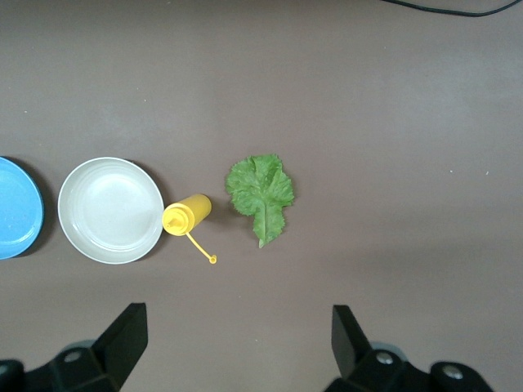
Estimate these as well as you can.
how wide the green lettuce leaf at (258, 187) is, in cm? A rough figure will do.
Somewhere near 11 cm.
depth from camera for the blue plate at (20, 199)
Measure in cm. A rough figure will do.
59 cm from the camera.
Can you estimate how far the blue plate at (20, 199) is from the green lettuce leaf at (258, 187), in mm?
It comes to 447 mm.
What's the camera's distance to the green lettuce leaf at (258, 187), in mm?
Roughly 567 mm.
